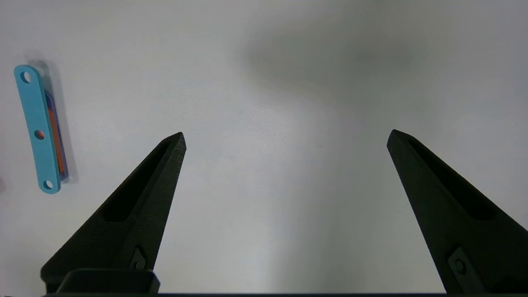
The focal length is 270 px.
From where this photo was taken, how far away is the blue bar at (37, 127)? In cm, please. 23.5 centimetres.
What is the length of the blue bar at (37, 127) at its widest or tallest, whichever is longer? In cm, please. 11.7 centimetres, roughly.
